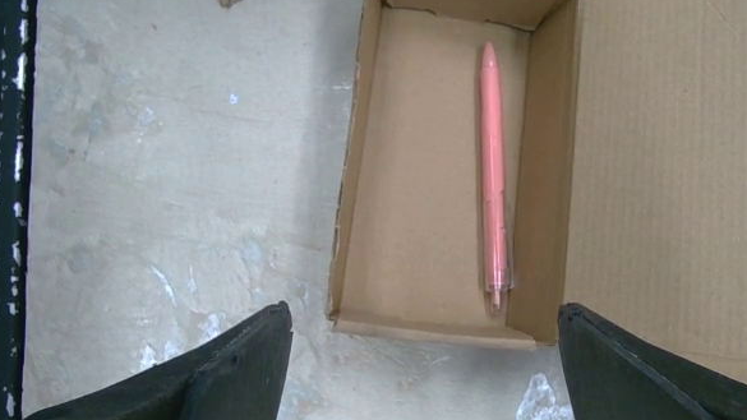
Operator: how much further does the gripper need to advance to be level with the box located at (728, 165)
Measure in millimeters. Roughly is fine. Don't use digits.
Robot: eighty-nine millimetres
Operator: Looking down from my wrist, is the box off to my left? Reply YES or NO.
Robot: NO
